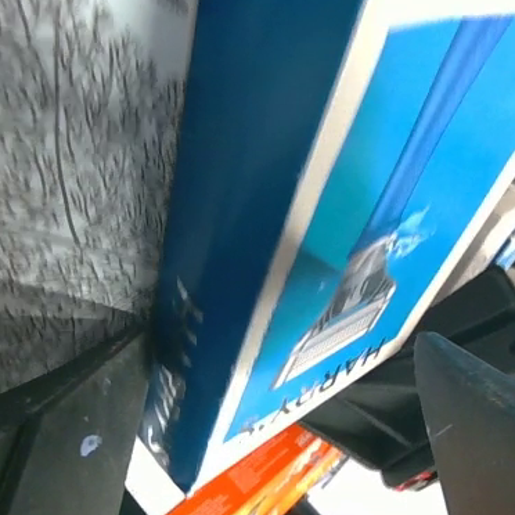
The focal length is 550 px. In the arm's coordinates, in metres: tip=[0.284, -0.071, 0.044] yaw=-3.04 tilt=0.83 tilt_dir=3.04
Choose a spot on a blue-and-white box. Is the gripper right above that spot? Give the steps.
Blue-and-white box: pixel (374, 76)
Spot straight below the gripper: (209, 278)
Gap right in the image: about 0.020 m
Gap up in the image: about 0.077 m
Image right, in the arm's axes = (cos(yaw), sin(yaw)) = (cos(-3.04), sin(-3.04)) = (-0.995, -0.101)
Image up, in the arm's axes = (-sin(yaw), cos(yaw)) = (0.101, -0.995)
Move = gap right * image right + gap up * image up = 0.020 * (-0.995, -0.101) + 0.077 * (0.101, -0.995) = (-0.012, -0.079) m
Goal = tip + move = (0.284, -0.071) + (-0.012, -0.079) = (0.272, -0.150) m
Length of the move = sqrt((-0.012)^2 + (-0.079)^2) = 0.080 m
Lined up (within 0.02 m)? 0.080 >= 0.02, so no
